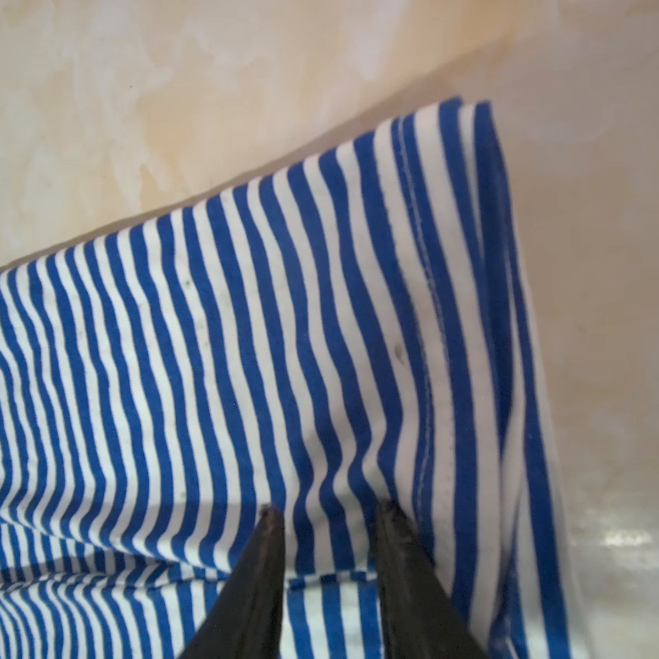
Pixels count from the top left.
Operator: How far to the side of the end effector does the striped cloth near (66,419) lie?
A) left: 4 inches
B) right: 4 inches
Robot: A) left: 4 inches
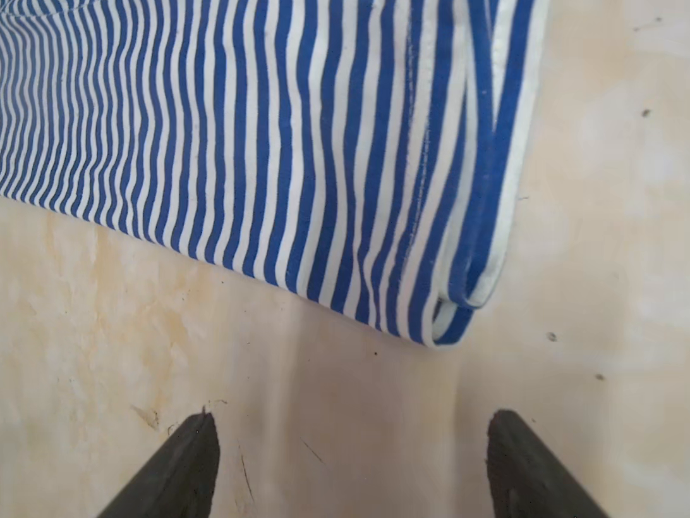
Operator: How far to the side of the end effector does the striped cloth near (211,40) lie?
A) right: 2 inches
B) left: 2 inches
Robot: B) left: 2 inches
